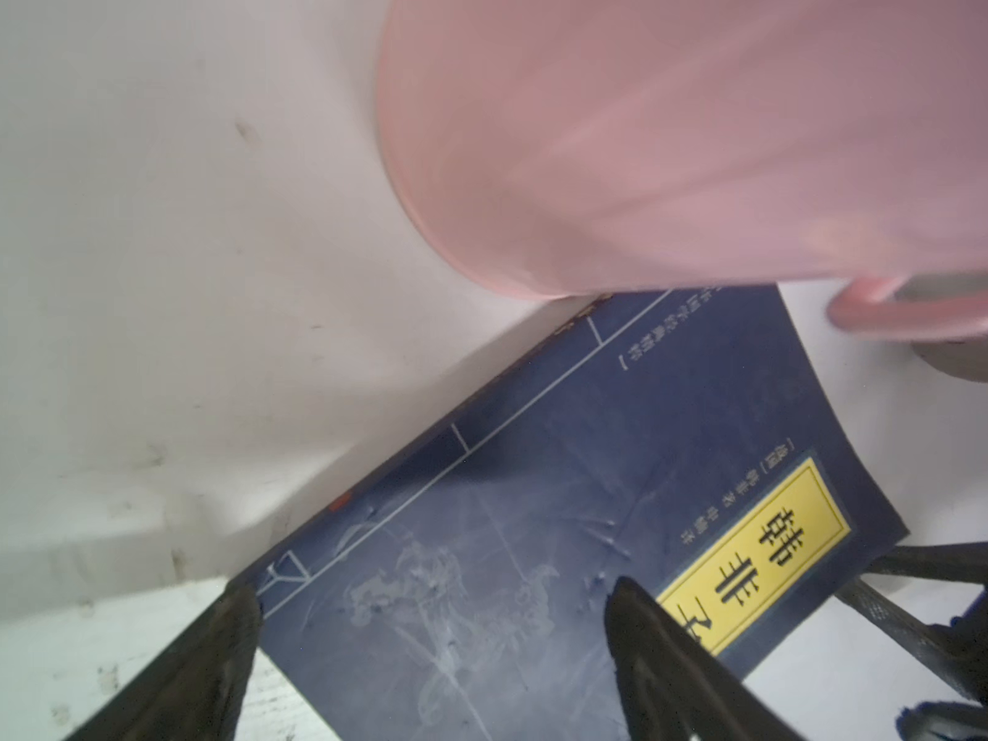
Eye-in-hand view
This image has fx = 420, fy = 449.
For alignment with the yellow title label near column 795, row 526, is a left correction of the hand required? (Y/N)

N

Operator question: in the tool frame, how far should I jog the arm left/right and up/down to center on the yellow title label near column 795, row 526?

right: 0.124 m / down: 0.023 m

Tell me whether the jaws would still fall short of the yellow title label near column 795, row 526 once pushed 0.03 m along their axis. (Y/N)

Y

